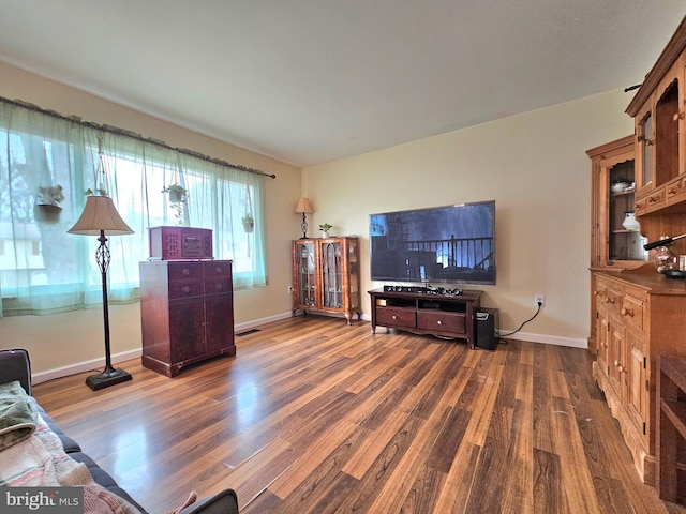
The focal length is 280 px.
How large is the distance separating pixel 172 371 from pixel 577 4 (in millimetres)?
3772

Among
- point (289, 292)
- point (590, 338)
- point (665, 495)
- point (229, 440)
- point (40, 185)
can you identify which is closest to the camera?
point (665, 495)

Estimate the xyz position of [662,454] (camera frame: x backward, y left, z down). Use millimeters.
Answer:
(-1104, -1242, 768)

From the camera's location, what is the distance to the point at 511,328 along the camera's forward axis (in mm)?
3096

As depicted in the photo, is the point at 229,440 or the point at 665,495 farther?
the point at 229,440

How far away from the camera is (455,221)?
3154 mm

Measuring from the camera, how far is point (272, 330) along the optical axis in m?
3.70

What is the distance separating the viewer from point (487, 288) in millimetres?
3242

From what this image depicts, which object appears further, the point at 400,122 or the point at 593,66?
the point at 400,122

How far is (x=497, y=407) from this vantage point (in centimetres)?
177

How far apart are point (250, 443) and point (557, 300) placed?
3.04 m

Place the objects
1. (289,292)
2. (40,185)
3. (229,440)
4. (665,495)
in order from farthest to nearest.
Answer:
(289,292), (40,185), (229,440), (665,495)

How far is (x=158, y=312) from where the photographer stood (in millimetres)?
2463

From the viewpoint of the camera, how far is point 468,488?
118 cm

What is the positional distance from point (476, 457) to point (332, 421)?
766 millimetres

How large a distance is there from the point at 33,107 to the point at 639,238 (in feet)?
15.8

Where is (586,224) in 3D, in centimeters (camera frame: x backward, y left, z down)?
(-273, -234, -31)

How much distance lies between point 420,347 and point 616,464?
5.57 feet

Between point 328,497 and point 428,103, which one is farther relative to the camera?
point 428,103

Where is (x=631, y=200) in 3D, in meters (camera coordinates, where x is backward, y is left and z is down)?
(-2.32, -2.36, -0.46)

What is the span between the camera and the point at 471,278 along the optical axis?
3.08 m

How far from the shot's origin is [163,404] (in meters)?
1.92

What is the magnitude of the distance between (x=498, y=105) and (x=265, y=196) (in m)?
3.02
